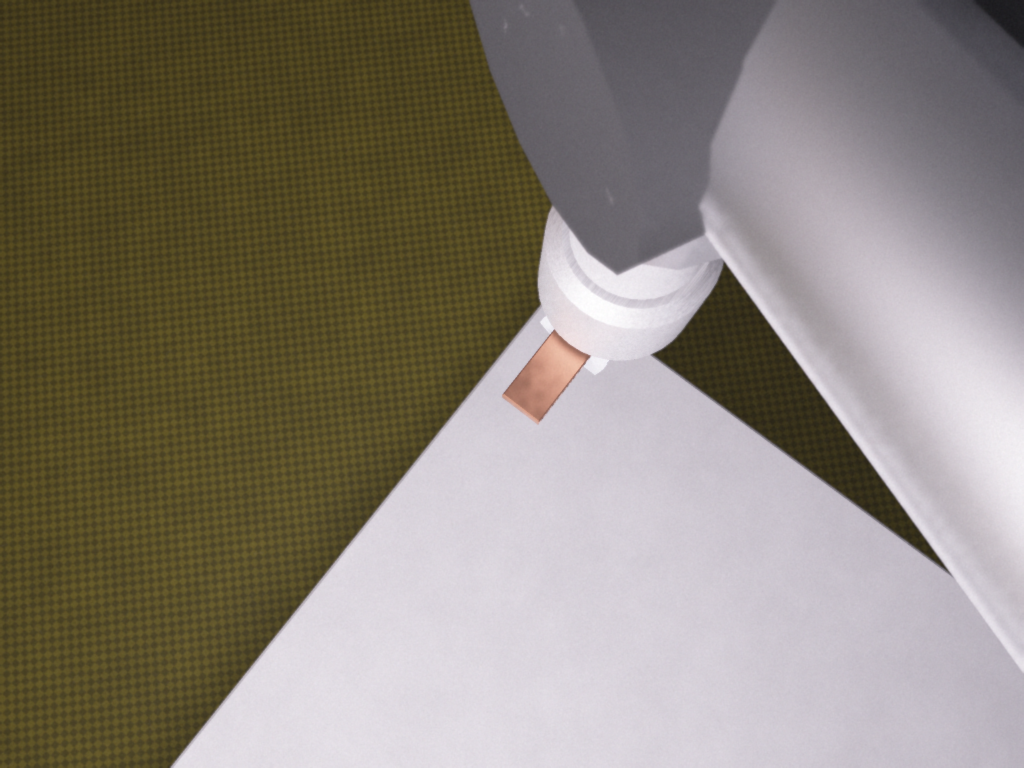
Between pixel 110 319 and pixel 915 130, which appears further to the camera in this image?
pixel 110 319

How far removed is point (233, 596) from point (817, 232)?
4.846ft

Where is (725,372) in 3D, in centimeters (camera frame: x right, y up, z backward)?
(33.6, 1.8, -159.7)

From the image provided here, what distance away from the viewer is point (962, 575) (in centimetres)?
14.2

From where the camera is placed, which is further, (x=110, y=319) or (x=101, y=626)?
(x=110, y=319)

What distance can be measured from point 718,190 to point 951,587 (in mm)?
677

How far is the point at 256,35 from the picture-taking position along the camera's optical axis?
5.630 ft

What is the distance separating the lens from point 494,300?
5.308ft

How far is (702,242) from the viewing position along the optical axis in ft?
0.763

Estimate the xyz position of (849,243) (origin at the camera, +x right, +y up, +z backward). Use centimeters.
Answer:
(4.7, 2.0, -14.1)

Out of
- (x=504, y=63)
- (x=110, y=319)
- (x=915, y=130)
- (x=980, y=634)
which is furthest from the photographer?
(x=110, y=319)

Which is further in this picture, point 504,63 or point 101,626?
point 101,626

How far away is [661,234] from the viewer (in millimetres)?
171

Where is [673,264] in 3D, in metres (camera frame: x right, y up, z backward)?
(0.039, 0.029, -0.247)

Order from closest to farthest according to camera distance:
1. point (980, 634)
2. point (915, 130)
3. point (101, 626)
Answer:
point (915, 130)
point (980, 634)
point (101, 626)

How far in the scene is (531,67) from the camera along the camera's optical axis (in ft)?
0.604

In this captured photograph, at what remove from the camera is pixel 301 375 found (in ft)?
5.202

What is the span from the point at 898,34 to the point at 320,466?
1.462 metres

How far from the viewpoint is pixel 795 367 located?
5.253 feet

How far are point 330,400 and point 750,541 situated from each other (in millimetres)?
949

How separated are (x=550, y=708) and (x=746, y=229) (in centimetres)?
62.0

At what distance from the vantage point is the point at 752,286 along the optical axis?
0.166 meters
